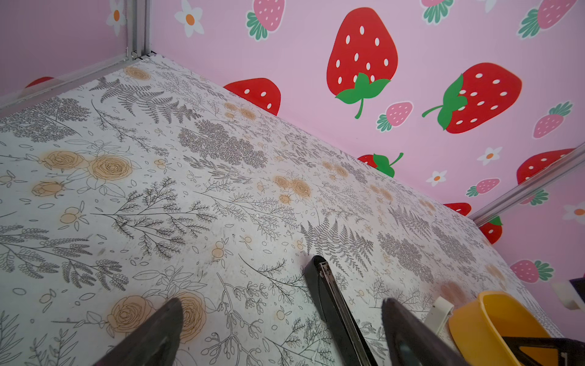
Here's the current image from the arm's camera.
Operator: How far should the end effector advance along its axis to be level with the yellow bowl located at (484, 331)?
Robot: 10.6 centimetres
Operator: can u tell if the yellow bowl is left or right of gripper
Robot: Right
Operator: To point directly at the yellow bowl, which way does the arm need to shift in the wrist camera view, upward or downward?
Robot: Down
